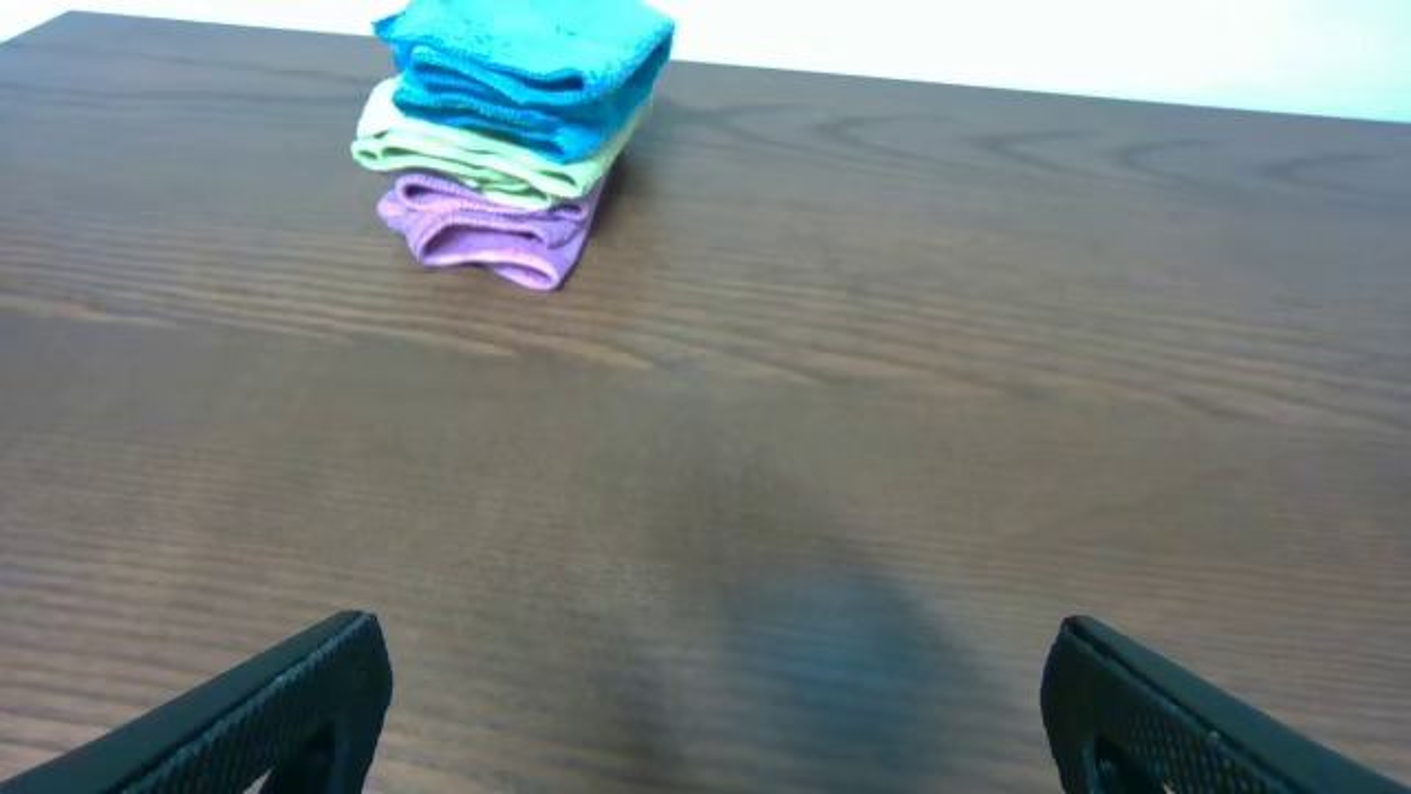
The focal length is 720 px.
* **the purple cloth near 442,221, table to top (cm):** 3.6
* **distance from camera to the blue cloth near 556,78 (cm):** 31.4
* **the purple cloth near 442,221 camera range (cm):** 33.9
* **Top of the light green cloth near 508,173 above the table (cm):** 6.5
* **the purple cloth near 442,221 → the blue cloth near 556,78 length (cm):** 8.6
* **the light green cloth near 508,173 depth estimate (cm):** 33.0
